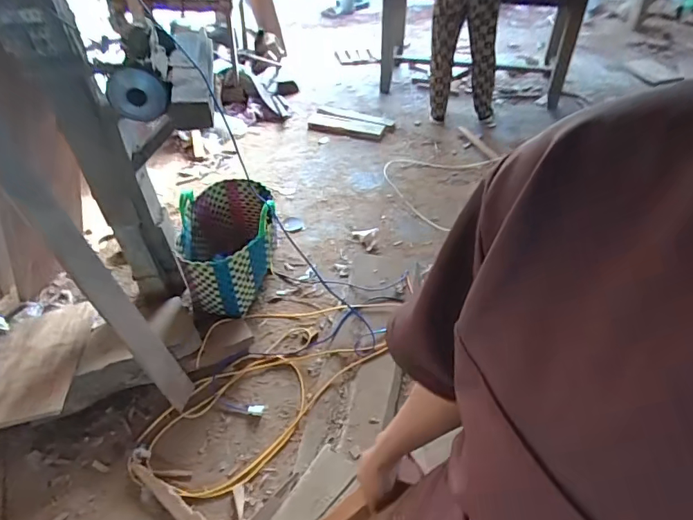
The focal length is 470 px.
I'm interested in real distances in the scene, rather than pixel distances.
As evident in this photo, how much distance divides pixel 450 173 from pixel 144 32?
1.738 meters

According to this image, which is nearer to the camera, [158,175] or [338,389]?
[338,389]

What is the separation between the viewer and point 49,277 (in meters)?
1.902

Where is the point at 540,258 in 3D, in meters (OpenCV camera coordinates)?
(0.085, -0.001, 0.209)

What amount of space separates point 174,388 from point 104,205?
63.2 centimetres

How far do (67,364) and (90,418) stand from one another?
19.5cm

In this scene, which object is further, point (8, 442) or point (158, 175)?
point (158, 175)

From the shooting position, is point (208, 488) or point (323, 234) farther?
point (323, 234)

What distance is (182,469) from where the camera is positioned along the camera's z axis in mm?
1388

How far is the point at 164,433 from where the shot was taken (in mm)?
1461

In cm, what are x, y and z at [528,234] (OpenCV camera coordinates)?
(8.2, -1.2, 21.5)

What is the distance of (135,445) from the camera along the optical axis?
143.6 centimetres

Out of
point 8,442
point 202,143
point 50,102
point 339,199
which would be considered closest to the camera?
point 50,102

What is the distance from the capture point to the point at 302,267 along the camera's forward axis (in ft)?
6.444

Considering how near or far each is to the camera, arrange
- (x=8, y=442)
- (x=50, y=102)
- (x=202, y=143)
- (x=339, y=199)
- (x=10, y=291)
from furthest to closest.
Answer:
(x=202, y=143) → (x=339, y=199) → (x=10, y=291) → (x=8, y=442) → (x=50, y=102)

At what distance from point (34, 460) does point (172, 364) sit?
487 millimetres

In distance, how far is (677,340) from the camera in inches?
6.52

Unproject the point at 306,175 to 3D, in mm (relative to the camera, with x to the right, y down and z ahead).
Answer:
(-212, -449, 2534)

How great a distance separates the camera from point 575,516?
18.9 centimetres

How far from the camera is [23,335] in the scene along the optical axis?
1.616m

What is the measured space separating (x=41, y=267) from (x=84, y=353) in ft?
1.851

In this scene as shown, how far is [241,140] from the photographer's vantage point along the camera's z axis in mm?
2805

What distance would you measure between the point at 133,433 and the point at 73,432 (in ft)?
0.605
